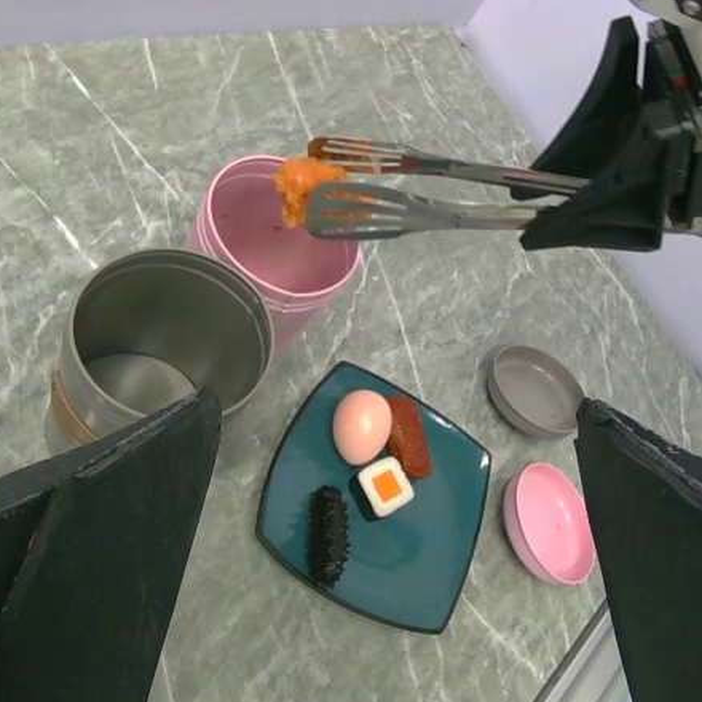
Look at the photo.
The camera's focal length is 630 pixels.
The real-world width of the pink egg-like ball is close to 1.8 inches.
